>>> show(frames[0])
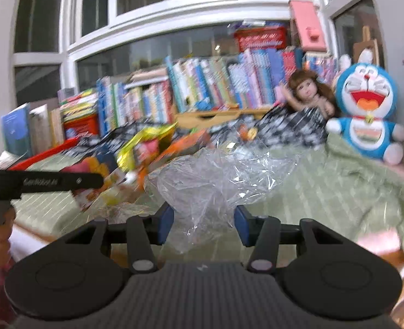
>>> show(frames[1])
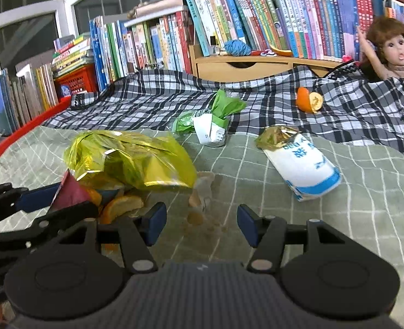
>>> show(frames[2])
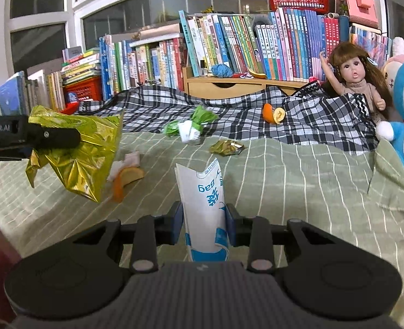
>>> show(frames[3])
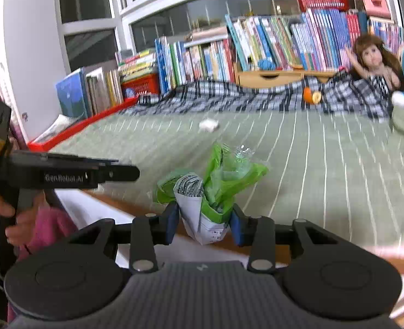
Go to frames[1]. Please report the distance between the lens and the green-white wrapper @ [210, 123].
around 0.252 m
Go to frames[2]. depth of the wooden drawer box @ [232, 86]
around 0.578 m
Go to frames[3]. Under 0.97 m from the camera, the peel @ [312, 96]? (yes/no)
yes
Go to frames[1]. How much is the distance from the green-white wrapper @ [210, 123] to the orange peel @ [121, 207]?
around 0.147 m
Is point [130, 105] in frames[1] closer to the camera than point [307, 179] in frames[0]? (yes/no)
no
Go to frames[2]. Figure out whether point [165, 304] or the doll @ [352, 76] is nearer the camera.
point [165, 304]
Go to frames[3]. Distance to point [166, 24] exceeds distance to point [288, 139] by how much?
around 0.645 m
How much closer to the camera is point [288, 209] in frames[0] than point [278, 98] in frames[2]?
0.278 m
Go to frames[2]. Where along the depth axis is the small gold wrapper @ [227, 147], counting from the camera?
around 0.338 m
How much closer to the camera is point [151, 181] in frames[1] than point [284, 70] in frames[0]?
0.484 m
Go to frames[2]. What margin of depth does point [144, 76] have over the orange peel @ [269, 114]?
around 0.237 m
